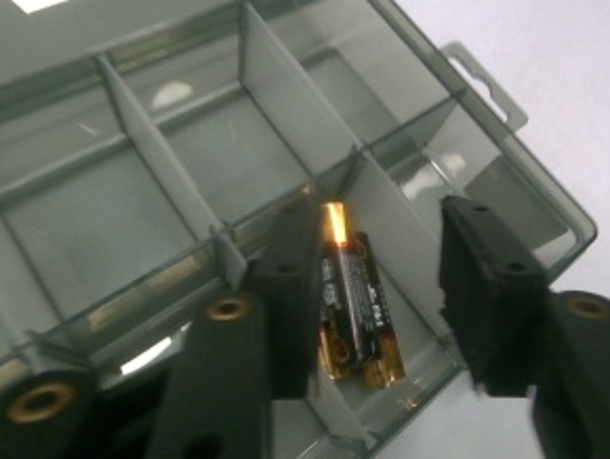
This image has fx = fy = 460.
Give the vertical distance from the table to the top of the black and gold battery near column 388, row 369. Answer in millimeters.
20 millimetres
